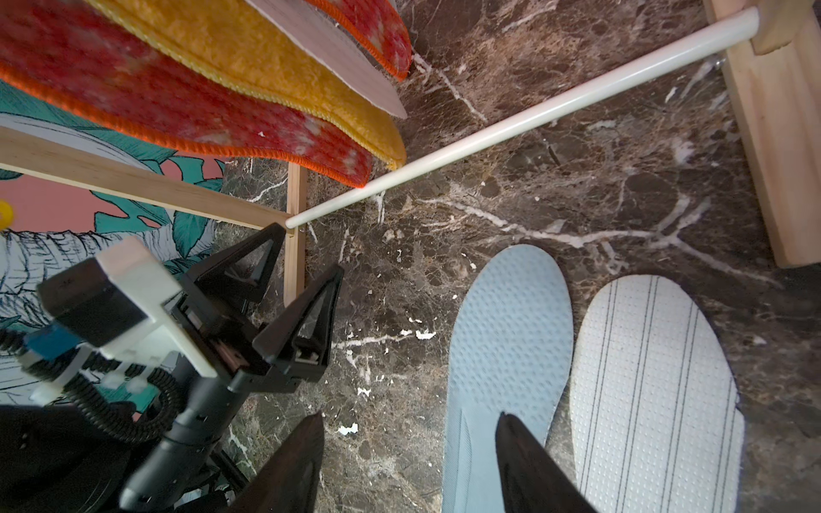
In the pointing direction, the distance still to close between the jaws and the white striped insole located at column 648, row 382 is 6 cm.
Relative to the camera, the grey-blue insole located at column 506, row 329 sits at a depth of 21 cm.
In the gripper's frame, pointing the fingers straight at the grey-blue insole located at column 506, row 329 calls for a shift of 7 cm to the right and 5 cm down.
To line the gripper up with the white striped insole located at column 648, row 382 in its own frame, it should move 14 cm to the right and 4 cm down.
